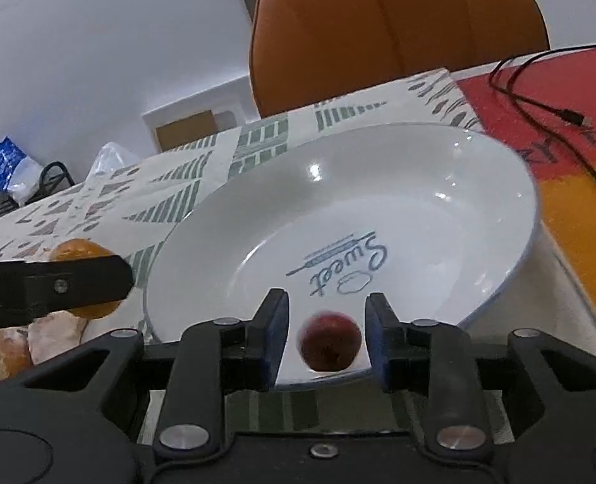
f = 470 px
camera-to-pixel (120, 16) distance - 1.54 m
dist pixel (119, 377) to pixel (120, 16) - 1.82 m
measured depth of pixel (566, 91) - 0.35 m
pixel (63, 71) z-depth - 1.66 m
